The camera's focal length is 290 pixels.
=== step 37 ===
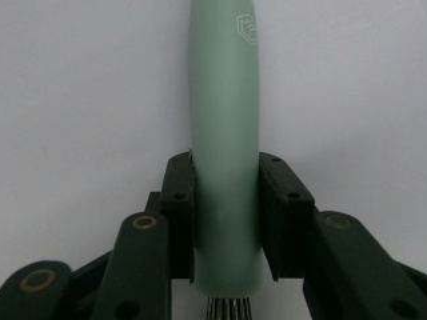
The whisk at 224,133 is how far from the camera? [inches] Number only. 3.4
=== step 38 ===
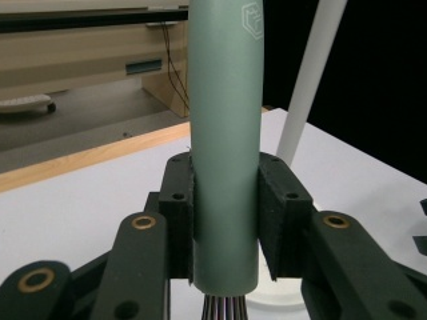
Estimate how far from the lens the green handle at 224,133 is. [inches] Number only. 3.4
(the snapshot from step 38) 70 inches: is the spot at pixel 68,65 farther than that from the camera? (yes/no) no
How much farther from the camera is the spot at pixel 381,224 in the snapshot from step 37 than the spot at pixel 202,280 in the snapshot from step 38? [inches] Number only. 1.0
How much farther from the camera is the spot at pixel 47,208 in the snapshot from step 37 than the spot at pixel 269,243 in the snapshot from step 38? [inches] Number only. 0.8
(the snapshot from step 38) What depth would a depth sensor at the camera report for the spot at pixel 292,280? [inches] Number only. 13.2
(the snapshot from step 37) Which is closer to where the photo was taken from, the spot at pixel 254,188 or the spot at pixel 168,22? spot at pixel 254,188
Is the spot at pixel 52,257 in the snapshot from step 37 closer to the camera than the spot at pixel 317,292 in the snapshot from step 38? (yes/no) no
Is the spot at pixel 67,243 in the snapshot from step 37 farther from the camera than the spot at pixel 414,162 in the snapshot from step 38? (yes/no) no
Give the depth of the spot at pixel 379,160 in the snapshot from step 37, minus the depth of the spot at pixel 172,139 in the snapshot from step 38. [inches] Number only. -17.8
